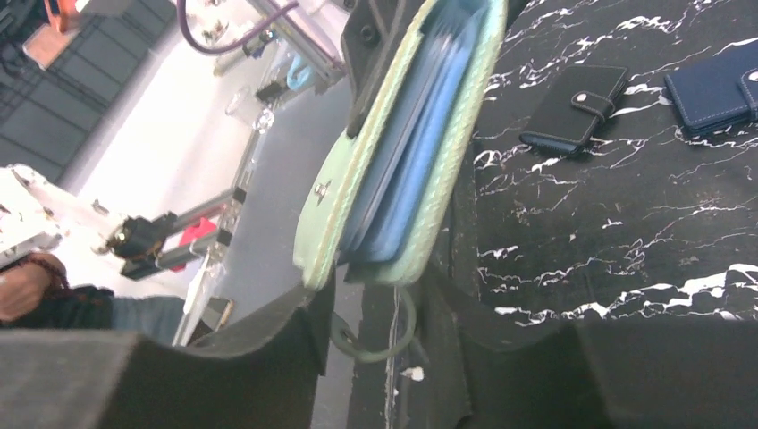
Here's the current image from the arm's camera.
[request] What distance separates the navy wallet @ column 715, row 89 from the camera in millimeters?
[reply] The navy wallet @ column 715, row 89 sits about 334 mm away.
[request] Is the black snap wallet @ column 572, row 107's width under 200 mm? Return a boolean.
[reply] True
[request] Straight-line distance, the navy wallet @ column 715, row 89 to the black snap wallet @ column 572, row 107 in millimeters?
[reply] Best guess: 118 mm.
